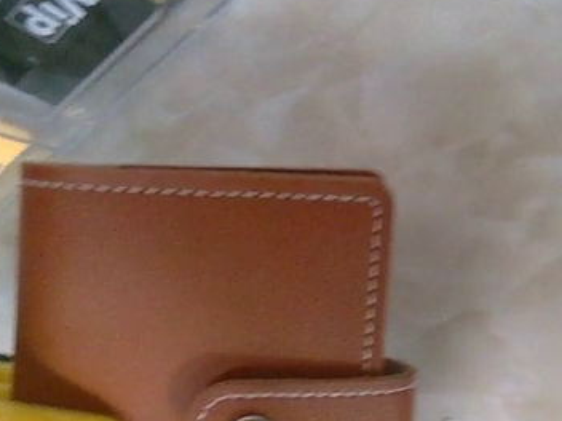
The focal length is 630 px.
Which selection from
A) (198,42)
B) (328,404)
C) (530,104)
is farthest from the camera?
(198,42)

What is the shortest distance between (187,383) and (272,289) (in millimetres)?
25

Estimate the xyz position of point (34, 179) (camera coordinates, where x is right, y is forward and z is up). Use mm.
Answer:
(-48, 127, 6)

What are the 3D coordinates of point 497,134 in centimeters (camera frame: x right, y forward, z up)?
(5.0, 14.4, 1.8)

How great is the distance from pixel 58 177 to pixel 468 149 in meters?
0.091

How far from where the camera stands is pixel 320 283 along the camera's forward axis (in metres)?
0.119

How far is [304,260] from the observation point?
0.120 meters

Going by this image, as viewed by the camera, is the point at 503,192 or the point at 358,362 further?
the point at 503,192

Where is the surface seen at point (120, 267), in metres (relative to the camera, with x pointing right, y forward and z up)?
(-0.031, 0.125, -0.011)

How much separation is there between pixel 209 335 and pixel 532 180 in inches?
3.10

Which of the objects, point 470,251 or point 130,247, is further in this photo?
point 470,251

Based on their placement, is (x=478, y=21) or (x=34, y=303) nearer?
(x=34, y=303)

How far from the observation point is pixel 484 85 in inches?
5.78

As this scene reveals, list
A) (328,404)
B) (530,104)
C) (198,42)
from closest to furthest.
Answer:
(328,404)
(530,104)
(198,42)

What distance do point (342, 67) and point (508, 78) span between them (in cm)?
4.7

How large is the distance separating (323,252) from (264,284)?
0.013 metres

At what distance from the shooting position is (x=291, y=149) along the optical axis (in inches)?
7.17

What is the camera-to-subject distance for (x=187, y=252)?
123mm

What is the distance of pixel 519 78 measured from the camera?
0.142m

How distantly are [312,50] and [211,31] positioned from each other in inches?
1.61

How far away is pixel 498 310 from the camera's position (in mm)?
141

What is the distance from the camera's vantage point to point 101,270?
12.5cm

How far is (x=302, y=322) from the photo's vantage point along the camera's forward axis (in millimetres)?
119
